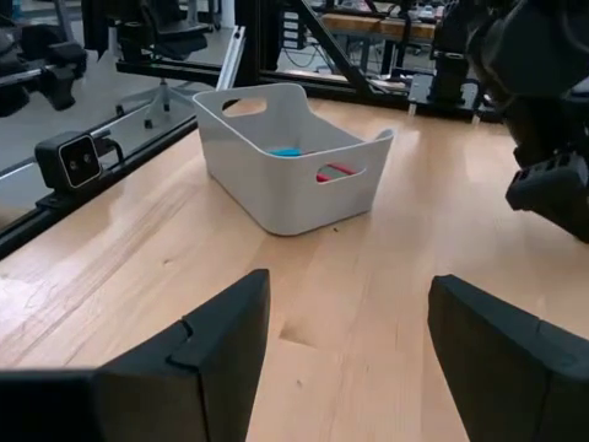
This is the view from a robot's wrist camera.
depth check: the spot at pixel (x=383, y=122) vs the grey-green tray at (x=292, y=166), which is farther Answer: the spot at pixel (x=383, y=122)
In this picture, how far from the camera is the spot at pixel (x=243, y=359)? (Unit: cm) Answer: 8.0 centimetres
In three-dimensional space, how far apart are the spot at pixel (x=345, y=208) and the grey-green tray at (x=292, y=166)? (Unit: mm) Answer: 84 millimetres
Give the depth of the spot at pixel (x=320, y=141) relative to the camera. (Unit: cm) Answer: 46.4 centimetres
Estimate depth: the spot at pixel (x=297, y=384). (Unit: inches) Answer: 9.3 inches
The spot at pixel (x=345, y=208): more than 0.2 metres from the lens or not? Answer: yep
